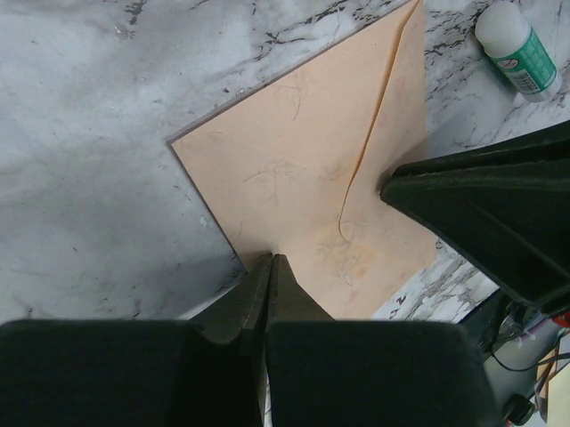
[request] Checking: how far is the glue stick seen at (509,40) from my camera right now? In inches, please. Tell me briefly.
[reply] Its depth is about 6.1 inches.
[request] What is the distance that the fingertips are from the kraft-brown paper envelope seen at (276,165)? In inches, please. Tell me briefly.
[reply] About 1.7 inches straight-line.
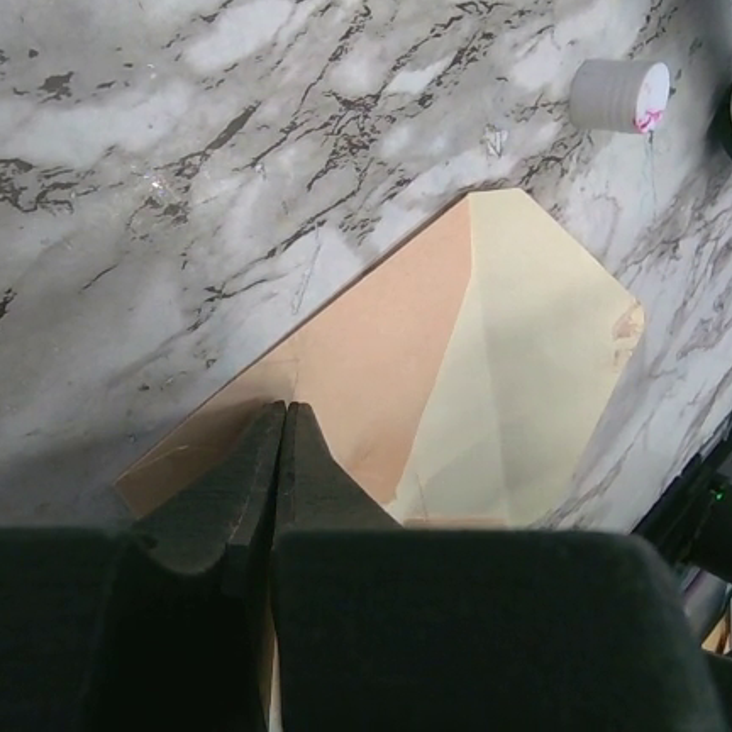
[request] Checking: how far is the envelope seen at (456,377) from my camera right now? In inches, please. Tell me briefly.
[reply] Its depth is about 7.9 inches.
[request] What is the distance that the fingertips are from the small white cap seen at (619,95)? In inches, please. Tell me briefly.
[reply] About 5.2 inches straight-line.
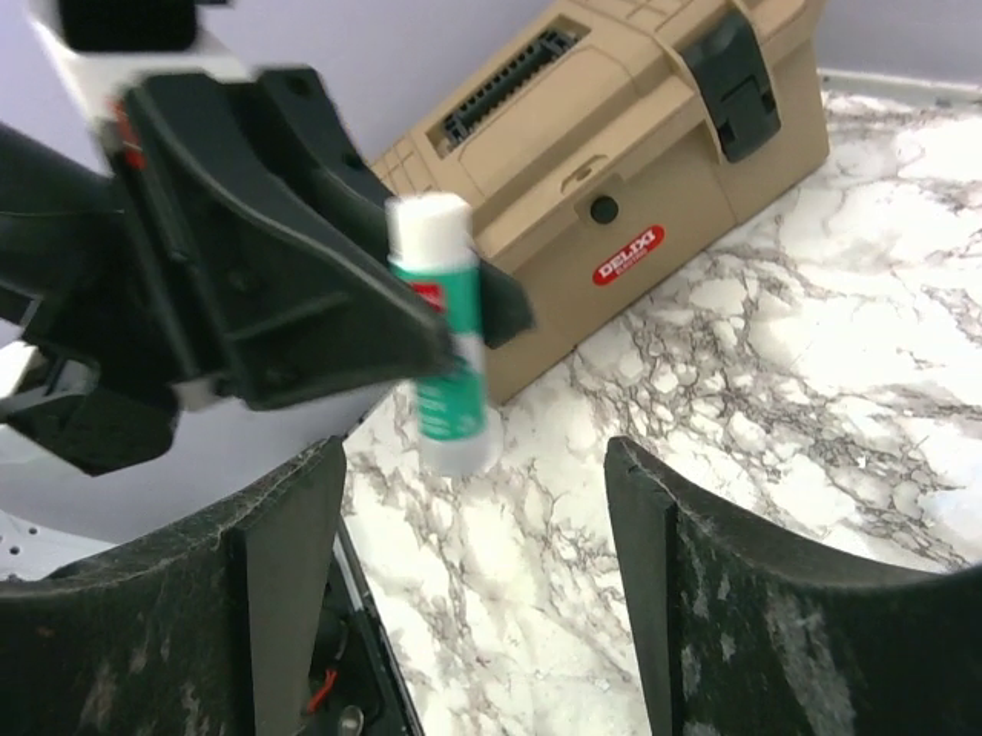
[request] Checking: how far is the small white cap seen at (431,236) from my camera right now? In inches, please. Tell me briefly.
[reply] Its depth is about 5.3 inches.
